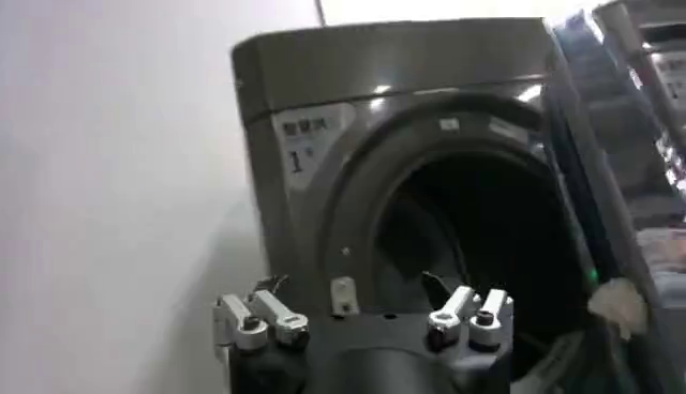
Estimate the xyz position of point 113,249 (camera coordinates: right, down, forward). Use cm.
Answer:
(-73.1, 16.9, 112.7)

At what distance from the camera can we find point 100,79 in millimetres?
1229

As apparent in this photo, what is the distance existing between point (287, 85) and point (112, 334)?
1020mm

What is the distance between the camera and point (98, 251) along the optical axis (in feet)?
3.662

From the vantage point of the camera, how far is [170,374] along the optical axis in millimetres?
1093

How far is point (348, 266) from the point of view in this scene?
509mm

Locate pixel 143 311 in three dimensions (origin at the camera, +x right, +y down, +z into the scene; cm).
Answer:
(-62.6, 36.0, 111.1)

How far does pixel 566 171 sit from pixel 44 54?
5.202 feet

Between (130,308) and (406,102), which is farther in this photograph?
(130,308)

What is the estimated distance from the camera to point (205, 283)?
3.871 ft

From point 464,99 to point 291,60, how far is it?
0.287 meters

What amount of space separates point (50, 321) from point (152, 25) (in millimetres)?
1065

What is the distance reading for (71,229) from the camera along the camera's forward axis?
1110mm

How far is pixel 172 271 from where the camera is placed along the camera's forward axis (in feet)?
3.801

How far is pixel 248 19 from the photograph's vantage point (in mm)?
1420

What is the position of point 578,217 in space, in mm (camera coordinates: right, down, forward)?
(394, 34, 582)

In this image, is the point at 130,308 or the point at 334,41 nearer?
the point at 334,41

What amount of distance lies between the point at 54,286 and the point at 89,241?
157mm

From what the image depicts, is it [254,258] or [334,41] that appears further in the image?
[254,258]

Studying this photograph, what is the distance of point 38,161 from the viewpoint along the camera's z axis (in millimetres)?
1129

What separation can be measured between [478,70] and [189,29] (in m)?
1.188
